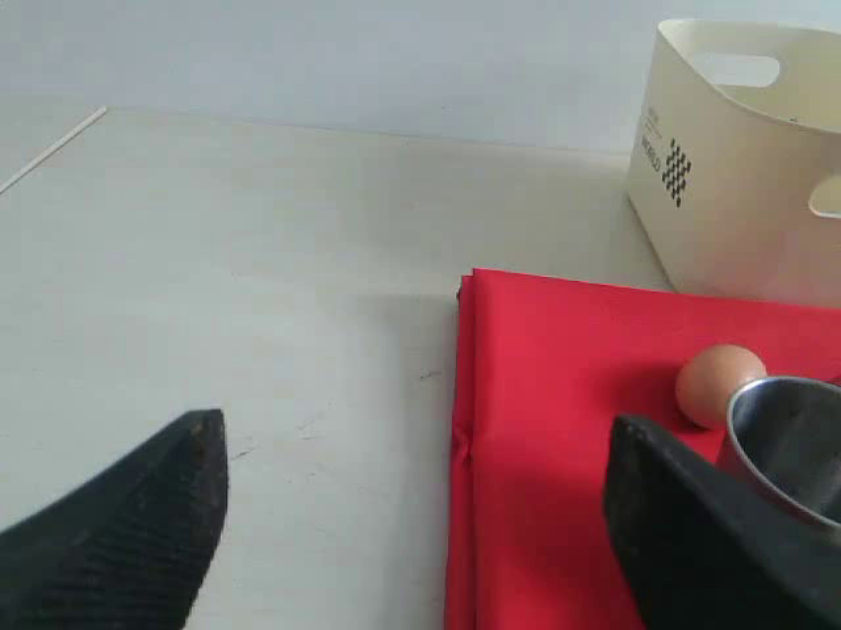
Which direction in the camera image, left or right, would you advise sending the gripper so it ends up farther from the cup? left
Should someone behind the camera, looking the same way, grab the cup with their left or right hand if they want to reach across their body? left
